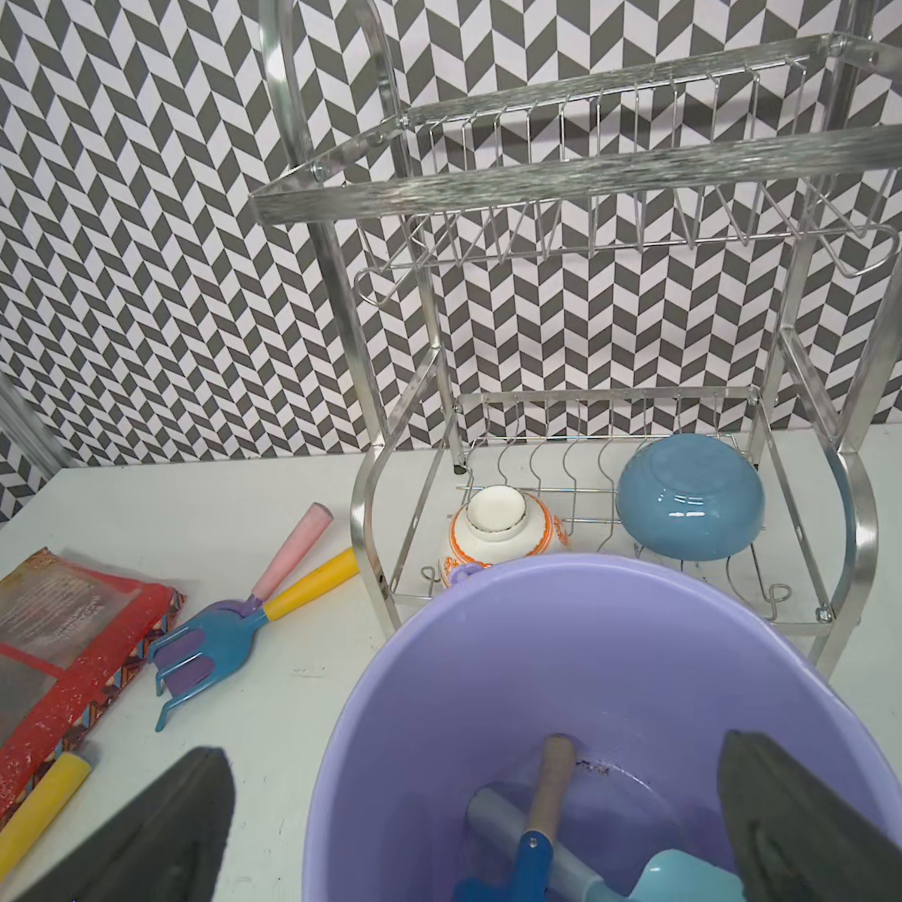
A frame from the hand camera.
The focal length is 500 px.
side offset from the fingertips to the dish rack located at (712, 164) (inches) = 3.6 to the right
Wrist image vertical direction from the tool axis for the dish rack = up
